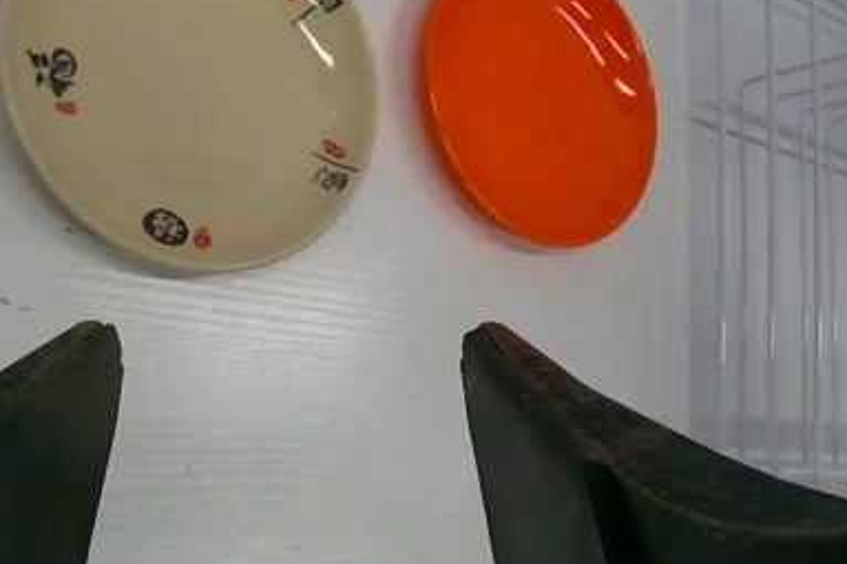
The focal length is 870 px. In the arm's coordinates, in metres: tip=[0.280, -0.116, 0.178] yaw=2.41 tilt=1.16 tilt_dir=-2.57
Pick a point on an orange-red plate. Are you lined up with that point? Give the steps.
Orange-red plate: at (542, 100)
Where the gripper would land if lowered vertically: (52, 378)
Offset right in the image ≈ 0.224 m
Offset up in the image ≈ 0.137 m
Image right, in the arm's axes = (cos(yaw), sin(yaw)) = (cos(2.41), sin(2.41)) = (-0.744, 0.668)
Image up, in the arm's axes = (-sin(yaw), cos(yaw)) = (-0.668, -0.744)
Move = offset right · image right + offset up · image up = 0.224 · (-0.744, 0.668) + 0.137 · (-0.668, -0.744) = (-0.258, 0.048) m
Goal = tip + move = (0.280, -0.116) + (-0.258, 0.048) = (0.022, -0.068) m
Length of the move = √((-0.258)² + 0.048²) = 0.262 m
Lined up (within 0.02 m)? 0.262 ≥ 0.02, so no
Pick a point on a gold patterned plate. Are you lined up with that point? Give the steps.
Gold patterned plate: at (189, 56)
Where the gripper would land if lowered vertically: (52, 378)
Offset right in the image ≈ 0.043 m
Offset up in the image ≈ 0.122 m
Image right, in the arm's axes = (cos(yaw), sin(yaw)) = (cos(2.41), sin(2.41)) = (-0.744, 0.668)
Image up, in the arm's axes = (-sin(yaw), cos(yaw)) = (-0.668, -0.744)
Move = offset right · image right + offset up · image up = 0.043 · (-0.744, 0.668) + 0.122 · (-0.668, -0.744) = (-0.113, -0.062) m
Goal = tip + move = (0.280, -0.116) + (-0.113, -0.062) = (0.167, -0.178) m
Length of the move = √((-0.113)² + (-0.062)²) = 0.129 m
Lined up (within 0.02 m)? 0.129 ≥ 0.02, so no
